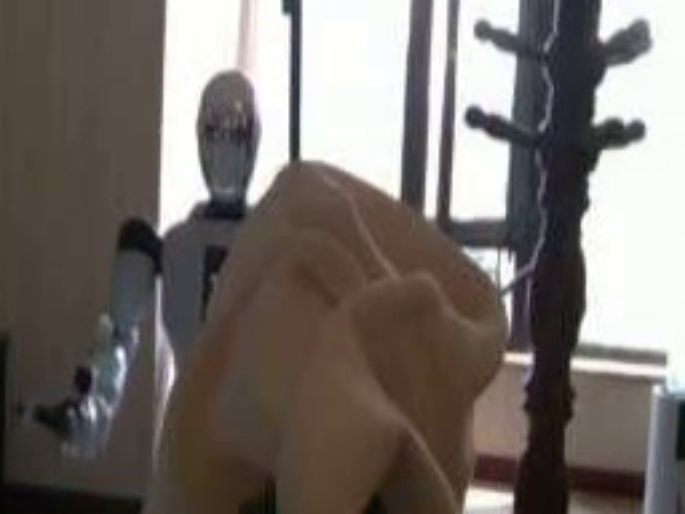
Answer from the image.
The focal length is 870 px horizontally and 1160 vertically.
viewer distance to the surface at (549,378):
1.3m
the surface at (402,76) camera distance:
4.6m
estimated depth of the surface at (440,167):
4.6m
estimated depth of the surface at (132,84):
3.5m
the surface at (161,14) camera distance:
3.5m
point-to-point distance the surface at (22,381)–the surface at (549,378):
2.9m
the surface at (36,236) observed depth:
3.6m
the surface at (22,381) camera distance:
3.6m
